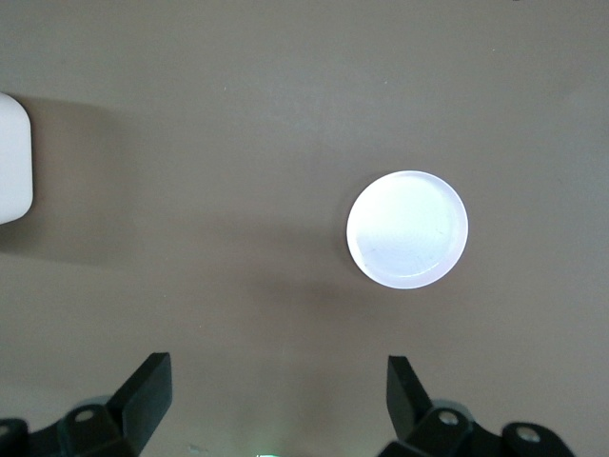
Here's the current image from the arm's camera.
From where this photo was taken, how far away is the white box at 10,156? Measure in mm.
509
Can you tell how far pixel 528,416 is from the camera? Measure in mm.
637
what depth is pixel 34,96 at
Measure in mm.
558
